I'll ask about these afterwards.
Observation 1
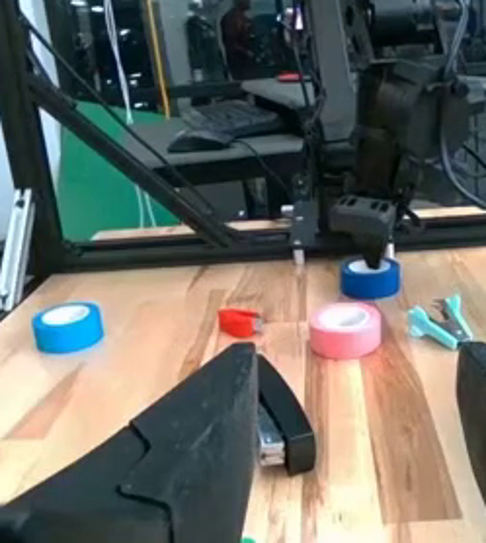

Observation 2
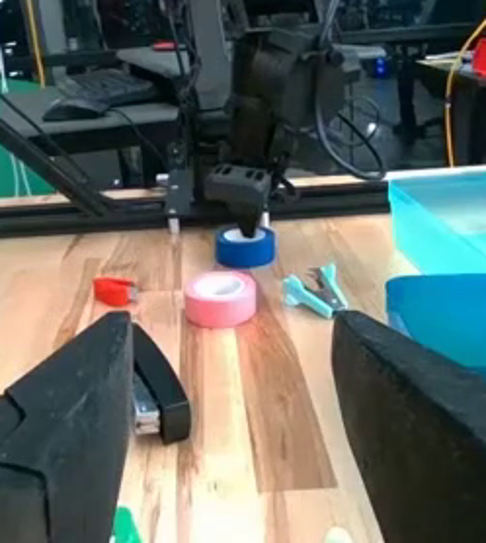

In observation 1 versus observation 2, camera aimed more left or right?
Left.
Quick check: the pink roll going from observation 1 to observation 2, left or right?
Left.
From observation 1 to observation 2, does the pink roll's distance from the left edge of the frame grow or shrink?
Shrink.
